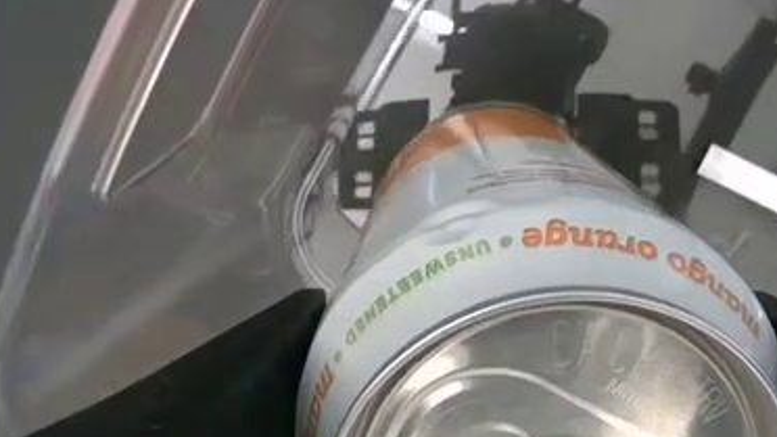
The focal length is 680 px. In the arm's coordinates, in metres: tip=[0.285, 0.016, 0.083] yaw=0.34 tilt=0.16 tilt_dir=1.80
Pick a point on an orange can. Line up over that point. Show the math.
Orange can: at (548, 371)
Going straight down, the gripper lands at: (542, 328)
Gap right in the picture ~ -0.003 m
Gap up in the picture ~ 0.007 m (as if seen from straight overhead; perspective puts the point's pixel below the landing spot)
Picture right, in the arm's axes = (cos(yaw), sin(yaw)) = (cos(0.34), sin(0.34)) = (0.943, 0.333)
Picture up, in the arm's axes = (-sin(yaw), cos(yaw)) = (-0.333, 0.943)
Move = gap right * picture right + gap up * picture up = -0.003 * (0.943, 0.333) + 0.007 * (-0.333, 0.943) = (-0.005, 0.006) m
New position = tip + move = (0.285, 0.016) + (-0.005, 0.006) = (0.280, 0.022) m
Distance to move = sqrt((-0.005)**2 + 0.006**2) = 0.008 m
Lined up before moving (within 0.02 m)? 0.008 < 0.02, so yes
